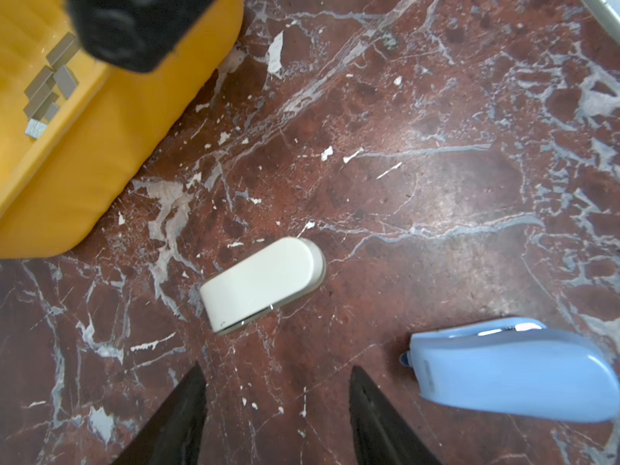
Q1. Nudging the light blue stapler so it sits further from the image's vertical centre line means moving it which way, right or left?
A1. right

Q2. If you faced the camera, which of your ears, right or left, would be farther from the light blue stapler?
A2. right

